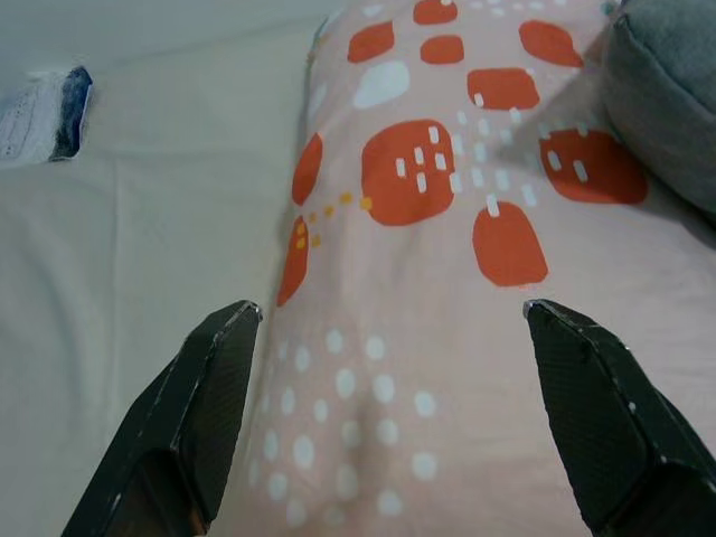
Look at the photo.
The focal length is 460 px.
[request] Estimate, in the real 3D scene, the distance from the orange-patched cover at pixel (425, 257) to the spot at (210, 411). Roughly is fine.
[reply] 20 centimeters
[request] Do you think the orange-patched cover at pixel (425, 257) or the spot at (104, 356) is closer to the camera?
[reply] The orange-patched cover at pixel (425, 257)
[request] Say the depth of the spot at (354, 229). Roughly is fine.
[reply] 29 centimeters
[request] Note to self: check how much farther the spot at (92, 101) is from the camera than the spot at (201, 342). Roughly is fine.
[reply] 62 centimeters
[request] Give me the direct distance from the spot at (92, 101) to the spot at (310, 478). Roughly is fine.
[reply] 71 centimeters
